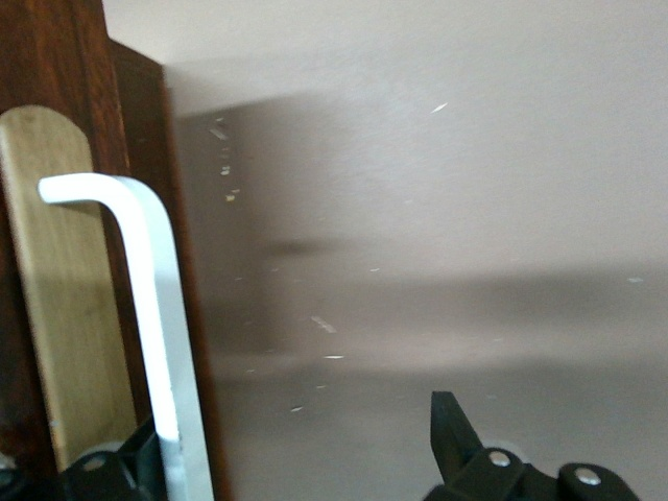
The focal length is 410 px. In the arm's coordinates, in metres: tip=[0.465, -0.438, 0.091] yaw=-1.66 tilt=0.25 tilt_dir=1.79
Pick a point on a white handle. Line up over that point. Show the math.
White handle: pixel (158, 344)
Spot straight below the gripper: (357, 327)
Gap right in the picture ≈ -0.030 m
Gap up in the picture ≈ 0.044 m (measured parallel to the ground, though from here the point appears below the landing spot)
Picture right, in the arm's axes = (cos(yaw), sin(yaw)) = (cos(-1.66), sin(-1.66)) = (-0.089, -0.996)
Picture up, in the arm's axes = (-sin(yaw), cos(yaw)) = (0.996, -0.089)
Move = gap right × picture right + gap up × picture up = -0.030 × (-0.089, -0.996) + 0.044 × (0.996, -0.089) = (0.046, 0.026) m
Goal = tip + move = (0.465, -0.438) + (0.046, 0.026) = (0.511, -0.412) m
Distance to move = √(0.046² + 0.026²) = 0.053 m
Lined up already (within 0.02 m)? 0.053 ≥ 0.02, so no
